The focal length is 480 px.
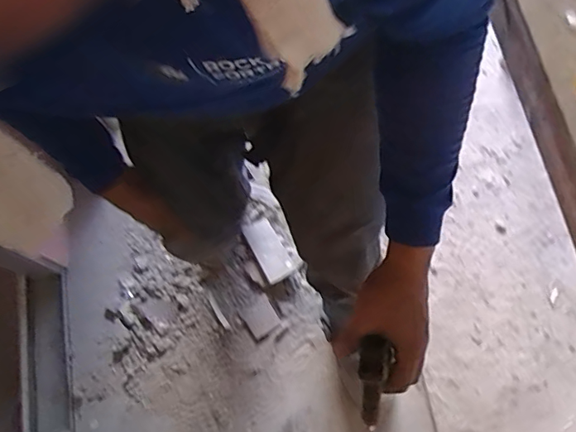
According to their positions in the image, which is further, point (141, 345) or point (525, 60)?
point (141, 345)

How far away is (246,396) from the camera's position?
1170mm

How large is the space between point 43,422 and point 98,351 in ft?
0.623

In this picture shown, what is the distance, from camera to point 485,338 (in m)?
1.208

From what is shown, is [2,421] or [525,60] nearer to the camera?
[525,60]

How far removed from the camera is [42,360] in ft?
3.934

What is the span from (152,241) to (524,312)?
98.2 cm

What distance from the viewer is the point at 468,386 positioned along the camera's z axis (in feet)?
3.836

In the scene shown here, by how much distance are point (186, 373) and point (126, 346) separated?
0.551 feet

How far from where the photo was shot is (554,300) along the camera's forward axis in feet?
4.068

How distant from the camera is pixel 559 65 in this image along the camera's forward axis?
0.436 metres

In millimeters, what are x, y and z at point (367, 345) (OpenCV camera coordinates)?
(76, 125, 465)

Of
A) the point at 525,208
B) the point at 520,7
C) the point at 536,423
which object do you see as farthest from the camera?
the point at 525,208

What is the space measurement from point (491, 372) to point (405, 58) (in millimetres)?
1000

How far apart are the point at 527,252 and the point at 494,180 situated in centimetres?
21.2

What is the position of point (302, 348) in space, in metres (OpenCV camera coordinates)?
(0.036, 0.331, 1.205)

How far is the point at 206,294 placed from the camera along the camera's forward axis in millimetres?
1236

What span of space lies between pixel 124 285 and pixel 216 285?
0.243m

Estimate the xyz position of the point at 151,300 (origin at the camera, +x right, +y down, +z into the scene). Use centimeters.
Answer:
(-34.9, 21.8, 124.0)

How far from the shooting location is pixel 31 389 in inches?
45.54

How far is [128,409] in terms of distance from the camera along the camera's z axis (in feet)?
3.841

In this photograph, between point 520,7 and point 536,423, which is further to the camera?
point 536,423

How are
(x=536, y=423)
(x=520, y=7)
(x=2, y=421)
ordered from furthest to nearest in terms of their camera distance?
1. (x=536, y=423)
2. (x=2, y=421)
3. (x=520, y=7)
